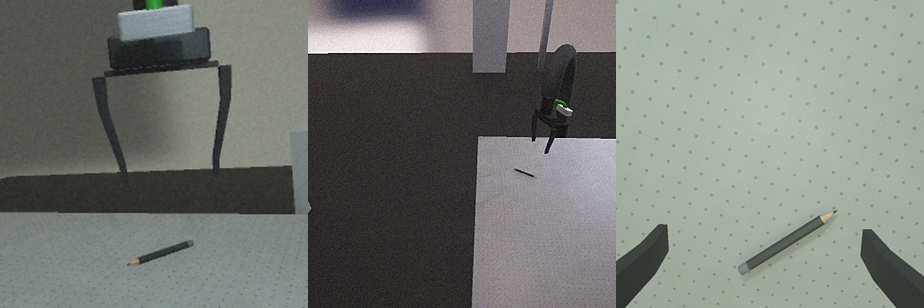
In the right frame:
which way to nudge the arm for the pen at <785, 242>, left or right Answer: Right
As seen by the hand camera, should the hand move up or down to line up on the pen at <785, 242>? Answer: Down
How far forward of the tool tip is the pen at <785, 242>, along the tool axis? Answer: About 10.6 cm
